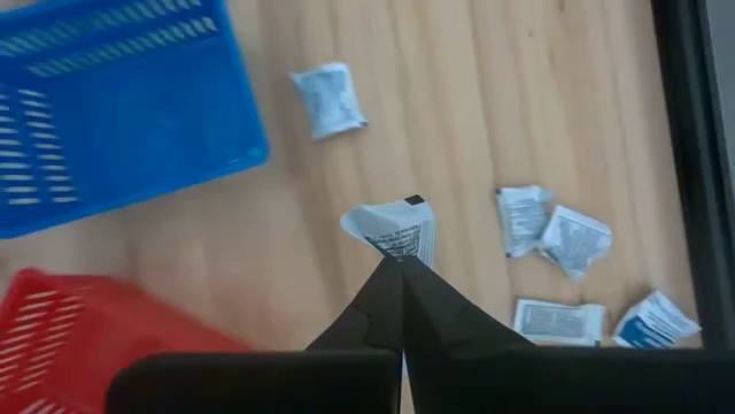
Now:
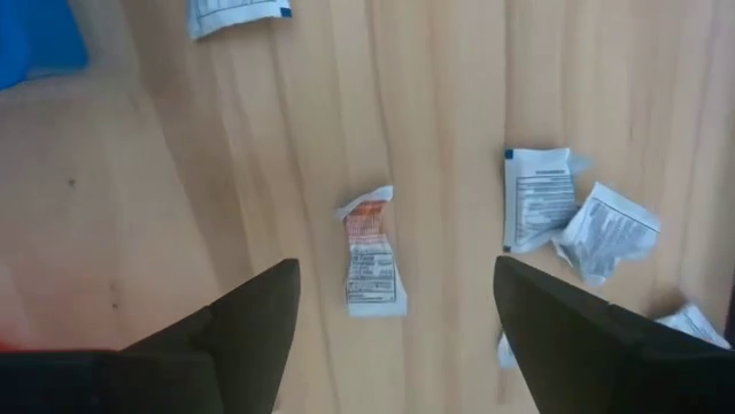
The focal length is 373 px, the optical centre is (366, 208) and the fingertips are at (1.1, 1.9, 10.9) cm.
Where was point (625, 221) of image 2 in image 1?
[585, 230]
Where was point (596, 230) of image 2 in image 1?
[566, 237]
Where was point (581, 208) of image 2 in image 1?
[550, 223]
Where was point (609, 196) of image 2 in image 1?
[569, 213]
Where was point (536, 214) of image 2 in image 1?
[523, 228]
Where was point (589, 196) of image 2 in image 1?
[555, 214]
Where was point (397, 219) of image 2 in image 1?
[434, 237]
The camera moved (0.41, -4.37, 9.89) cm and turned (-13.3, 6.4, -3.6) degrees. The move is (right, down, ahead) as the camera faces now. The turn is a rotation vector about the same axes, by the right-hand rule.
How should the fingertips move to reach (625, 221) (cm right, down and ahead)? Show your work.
In image 1: (585, 230)
Lens distortion: small
Corrected for the turn = (585, 230) rotated by (13.3, -6.4, 3.6) degrees = (535, 156)
Shift in x = 535 - 625 = -90 px
Pixels from centre = 535 - 366 = 169 px
Depth = (focal length · move right - pixels from centre · move ahead) / shift = (373 · 0.41 - 169 · 9.89) / (-90) = (152.93 - 1671.41) / (-90) = -1518.48 / (-90) = 16.9 cm
Right of the camera ≈ 11.9 cm
Down from the camera ≈ 0.6 cm
From the fingertips = (right, down, depth) - fingertips = (11.9, 0.6, 16.9) - (1.1, 1.9, 10.9) = (10.8, -1.3, 6.0) cm
Between the fingers? no
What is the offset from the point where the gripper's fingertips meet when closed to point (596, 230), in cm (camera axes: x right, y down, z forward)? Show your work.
In image 1: (566, 237)
Lens distortion: small
Corrected for the turn = (566, 237) rotated by (13.3, -6.4, 3.6) degrees = (517, 161)
Shift in x = 517 - 596 = -79 px
Pixels from centre = 517 - 366 = 151 px
Depth = (focal length · move right - pixels from centre · move ahead) / shift = (373 · 0.41 - 151 · 9.89) / (-79) = (152.93 - 1493.39) / (-79) = -1340.46 / (-79) = 17.0 cm
Right of the camera = (x - centre x) · depth / focal length = (596 - 366) · 17.0 / 373 = 10.5 cm
Down from the camera = (y - centre y) · depth / focal length = (230 - 208) · 17.0 / 373 = 1.0 cm
From the fingertips = (right, down, depth) - fingertips = (10.5, 1.0, 17.0) - (1.1, 1.9, 10.9) = (9.4, -0.9, 6.1) cm
Between the fingers? no
